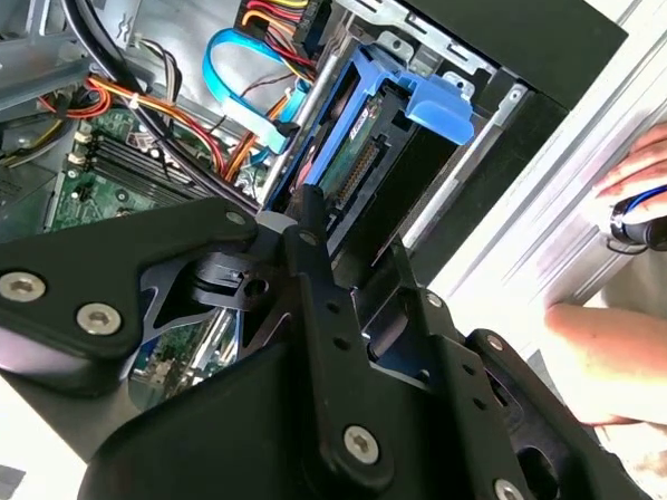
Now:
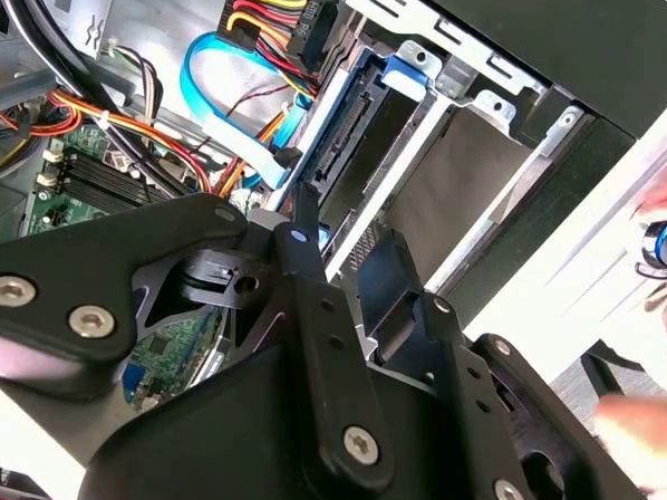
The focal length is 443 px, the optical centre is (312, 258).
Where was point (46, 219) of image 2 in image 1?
[74, 194]
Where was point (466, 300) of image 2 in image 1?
[437, 252]
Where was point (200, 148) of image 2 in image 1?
[212, 132]
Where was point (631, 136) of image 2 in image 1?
[564, 108]
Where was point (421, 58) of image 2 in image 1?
[396, 46]
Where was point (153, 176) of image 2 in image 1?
[172, 153]
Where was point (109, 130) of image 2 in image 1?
[137, 110]
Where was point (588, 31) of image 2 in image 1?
[524, 23]
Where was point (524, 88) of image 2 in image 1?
[478, 69]
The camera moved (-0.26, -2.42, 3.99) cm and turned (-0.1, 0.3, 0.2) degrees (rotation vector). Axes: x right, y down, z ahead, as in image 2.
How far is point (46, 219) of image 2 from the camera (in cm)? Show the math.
Match in image 1: (74, 194)
Lens distortion: small
With the camera's turn undone = (74, 194) rotated by (0.1, -0.3, -0.2) degrees = (71, 194)
Disparity in x = 71 − 46 = 25 px
Pixels from centre = 71 − 312 = -241 px
Depth = (focal length × move right − pixels from centre × move ahead) / disparity = (443 × (-0.26) − (-241) × 3.99) / 25 = (-115.18 − (-961.59)) / 25 = 846.41 / 25 = 33.9 cm
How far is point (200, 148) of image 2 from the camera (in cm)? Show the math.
Match in image 1: (212, 132)
Lens distortion: small
With the camera's turn undone = (212, 132) rotated by (0.1, -0.3, -0.2) degrees = (209, 131)
Disparity in y = 131 − 148 = -17 px
Pixels from centre = 131 − 258 = -127 px
Depth = (focal length × move down − pixels from centre × move ahead) / disparity = (443 × (-2.42) − (-127) × 3.99) / (-17) = (-1072.06 − (-506.73)) / (-17) = -565.33 / (-17) = 33.3 cm
